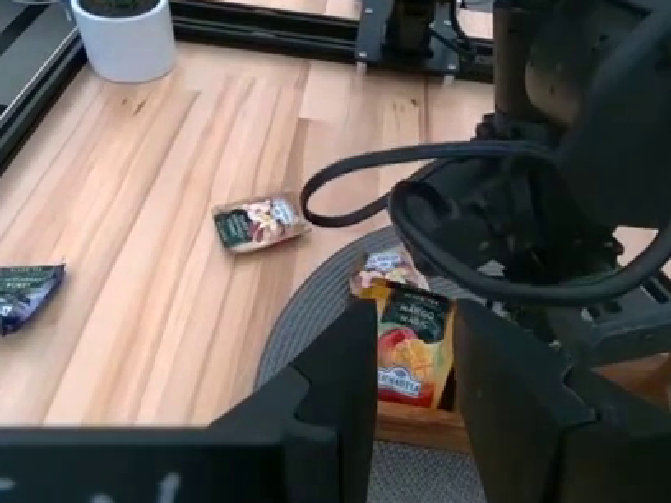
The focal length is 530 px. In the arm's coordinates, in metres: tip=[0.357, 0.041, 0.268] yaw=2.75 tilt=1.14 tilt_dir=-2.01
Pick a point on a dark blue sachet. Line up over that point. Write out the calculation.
Dark blue sachet: at (12, 291)
Where the gripper would land: below the image
Offset right in the image ≈ -0.256 m
Offset up in the image ≈ 0.187 m
Image right, in the arm's axes = (cos(yaw), sin(yaw)) = (cos(2.75), sin(2.75)) = (-0.924, 0.382)
Image up, in the arm's axes = (-sin(yaw), cos(yaw)) = (-0.382, -0.924)
Move = offset right × image right + offset up × image up = -0.256 × (-0.924, 0.382) + 0.187 × (-0.382, -0.924) = (0.165, -0.271) m
New position = tip + move = (0.357, 0.041) + (0.165, -0.271) = (0.522, -0.230) m
Length of the move = √(0.165² + (-0.271)²) = 0.317 m
Lined up before moving (within 0.02 m)? 0.317 ≥ 0.02, so no
